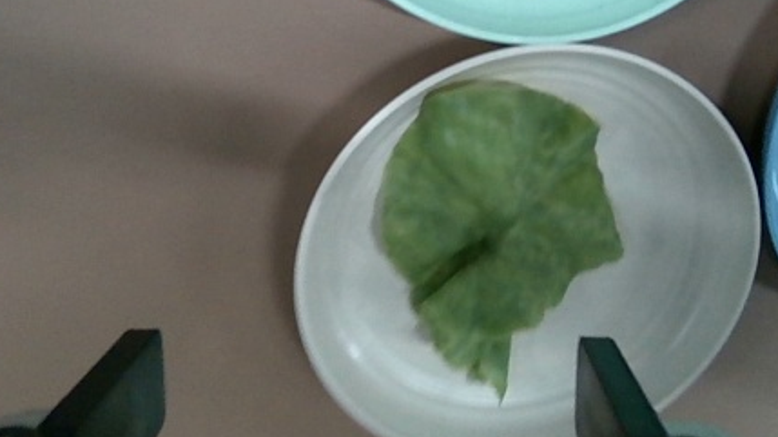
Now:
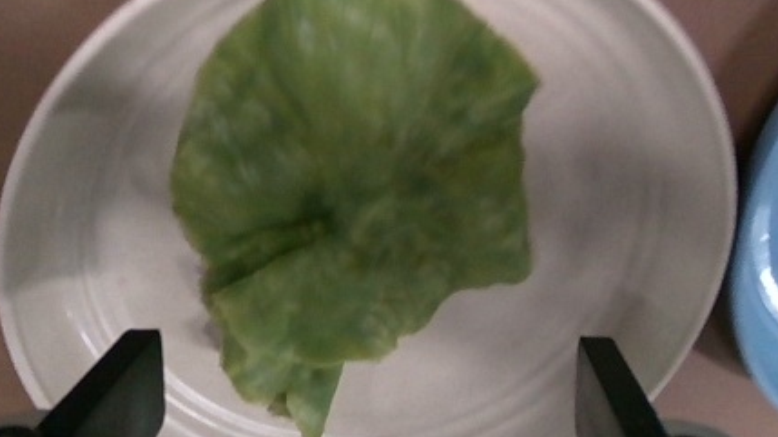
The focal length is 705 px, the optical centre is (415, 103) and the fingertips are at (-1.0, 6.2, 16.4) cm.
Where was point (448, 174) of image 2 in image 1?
[554, 199]
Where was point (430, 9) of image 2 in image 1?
[520, 102]
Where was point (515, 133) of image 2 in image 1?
[592, 161]
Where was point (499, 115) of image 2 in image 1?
[578, 153]
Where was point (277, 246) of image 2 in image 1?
[454, 266]
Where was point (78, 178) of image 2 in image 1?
[327, 249]
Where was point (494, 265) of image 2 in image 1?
[597, 251]
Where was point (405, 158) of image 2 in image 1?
[524, 195]
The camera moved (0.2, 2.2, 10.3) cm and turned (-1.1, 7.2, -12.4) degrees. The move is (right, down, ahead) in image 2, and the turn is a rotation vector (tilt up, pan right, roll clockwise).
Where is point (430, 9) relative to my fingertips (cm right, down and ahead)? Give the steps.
Match in image 1: (520, 102)
Lens distortion: small
Without the rotation = (520, 102) rotated by (1.1, -7.2, 12.4) degrees = (431, 101)
Parallax in y = 101 - 9 = 92 px
Pixels from centre = 101 - 103 = -2 px
Depth = (focal length * move down - pixels from centre * move ahead) / parallax = (705 * 2.2 - (-2) * 10.3) / 92 = (1551 - (-20.6)) / 92 = 1571.6 / 92 = 17.1 cm
Right of the camera = (x - centre x) * depth / focal length = (430 - 415) * 17.1 / 705 = 0.4 cm
Down from the camera = (y - centre y) * depth / focal length = (9 - 103) * 17.1 / 705 = -2.3 cm
From the fingertips = (right, down, depth) - fingertips = (0.4, -2.3, 17.1) - (-1.0, 6.2, 16.4) = (1.4, -8.5, 0.7) cm
Would closing now pinch that exact spot? no
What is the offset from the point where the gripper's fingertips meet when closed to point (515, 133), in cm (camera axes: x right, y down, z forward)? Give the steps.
Match in image 1: (592, 161)
Lens distortion: small, but there's too little parallax to triangulate reliably
Depth ≈ 19.0 cm
Right of the camera = (x - centre x) * depth / focal length = (515 - 415) * 19.0 / 705 = 2.7 cm
Down from the camera = (y - centre y) * depth / focal length = (133 - 103) * 19.0 / 705 = 0.8 cm
From the fingertips = (right, down, depth) - fingertips = (2.7, 0.8, 19.0) - (-1.0, 6.2, 16.4) = (3.7, -5.4, 2.6) cm
Would closing now pinch that exact spot? no
